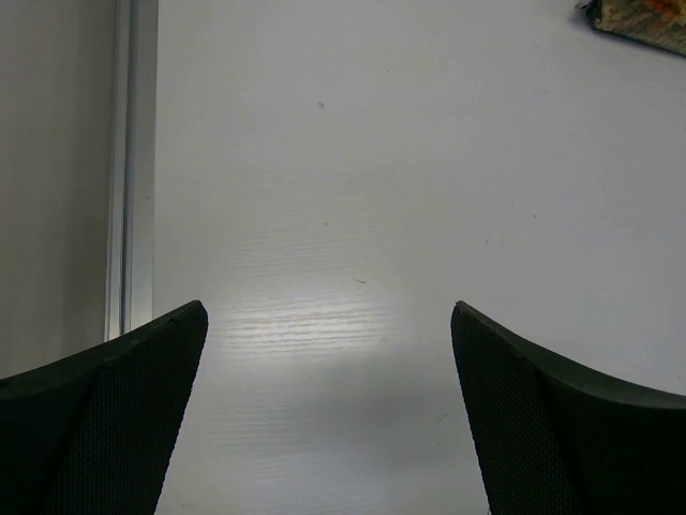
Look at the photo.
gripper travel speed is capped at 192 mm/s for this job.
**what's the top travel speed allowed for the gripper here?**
the gripper's travel speed is capped at 192 mm/s.

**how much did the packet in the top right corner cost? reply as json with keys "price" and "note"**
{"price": null, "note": "can't tell the price from the photo"}

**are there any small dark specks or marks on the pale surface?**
yes, a few

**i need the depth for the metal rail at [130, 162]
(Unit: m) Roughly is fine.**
0.37

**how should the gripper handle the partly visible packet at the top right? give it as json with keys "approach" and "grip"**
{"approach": "move so the whole packet is in view before reaching for it", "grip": "close gently so the packaging and contents aren't crushed"}

